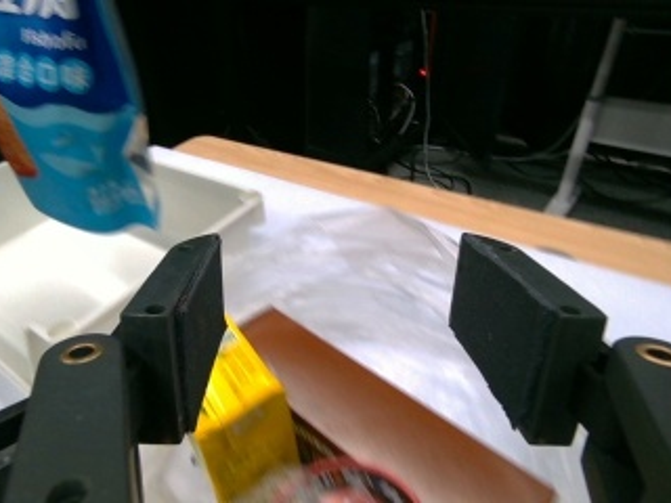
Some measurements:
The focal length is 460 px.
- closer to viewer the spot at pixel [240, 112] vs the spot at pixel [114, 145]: spot at pixel [114, 145]
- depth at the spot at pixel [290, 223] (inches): 19.0
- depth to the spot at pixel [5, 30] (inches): 8.5
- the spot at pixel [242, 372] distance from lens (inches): 7.5
